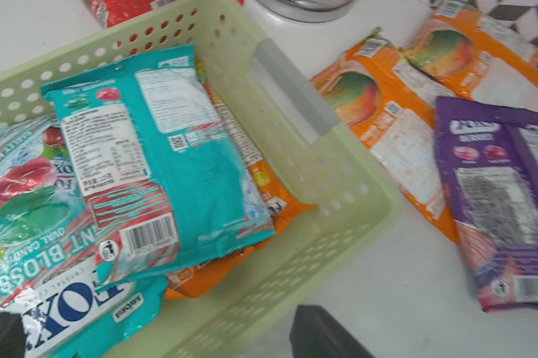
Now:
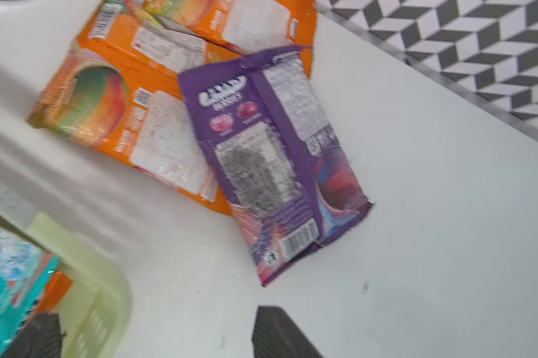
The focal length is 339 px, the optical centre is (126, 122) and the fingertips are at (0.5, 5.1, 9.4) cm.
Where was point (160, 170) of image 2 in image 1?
[395, 168]
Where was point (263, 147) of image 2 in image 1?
[509, 187]
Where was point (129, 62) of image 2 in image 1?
[387, 80]
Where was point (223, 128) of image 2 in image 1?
[467, 157]
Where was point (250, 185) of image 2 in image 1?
[490, 212]
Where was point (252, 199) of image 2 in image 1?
[489, 224]
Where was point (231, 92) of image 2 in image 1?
[483, 131]
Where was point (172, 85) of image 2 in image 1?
[421, 108]
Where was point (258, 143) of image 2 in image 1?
[504, 181]
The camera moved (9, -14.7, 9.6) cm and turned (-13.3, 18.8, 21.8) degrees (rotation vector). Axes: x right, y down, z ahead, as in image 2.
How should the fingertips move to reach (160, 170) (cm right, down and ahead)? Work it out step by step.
Match in image 1: (395, 168)
Lens distortion: small
Corrected for the turn = (395, 168) rotated by (13.3, -18.8, -21.8) degrees = (237, 20)
Shift in y = 20 - 170 = -150 px
Pixels from centre = 20 - 122 = -102 px
Depth = (focal length * move down - pixels from centre * move ahead) / shift = (339 * (-14.7) - (-102) * 9.6) / (-150) = (-4983.3 - (-979.2)) / (-150) = -4004.1 / (-150) = 26.7 cm
Right of the camera: about 2.7 cm
Down from the camera: about 3.5 cm
Offset = (right, down, depth) - fingertips = (2.7, 3.5, 26.7) - (0.5, 5.1, 9.4) = (2.2, -1.6, 17.3) cm
Between the fingers? no
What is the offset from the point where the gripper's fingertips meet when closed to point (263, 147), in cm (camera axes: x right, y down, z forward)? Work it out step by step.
Match in image 1: (509, 187)
Lens distortion: small
Corrected for the turn = (509, 187) rotated by (13.3, -18.8, -21.8) degrees = (311, 6)
Shift in y = 6 - 147 = -141 px
Pixels from centre = 6 - 122 = -116 px
Depth = (focal length * move down - pixels from centre * move ahead) / shift = (339 * (-14.7) - (-116) * 9.6) / (-141) = (-4983.3 - (-1113.6)) / (-141) = -3869.7 / (-141) = 27.4 cm
Right of the camera = (x - centre x) * depth / focal length = (263 - 126) * 27.4 / 339 = 11.1 cm
Down from the camera = (y - centre y) * depth / focal length = (147 - 122) * 27.4 / 339 = 2.0 cm
Offset = (right, down, depth) - fingertips = (11.1, 2.0, 27.4) - (0.5, 5.1, 9.4) = (10.6, -3.1, 18.0) cm
Between the fingers? no
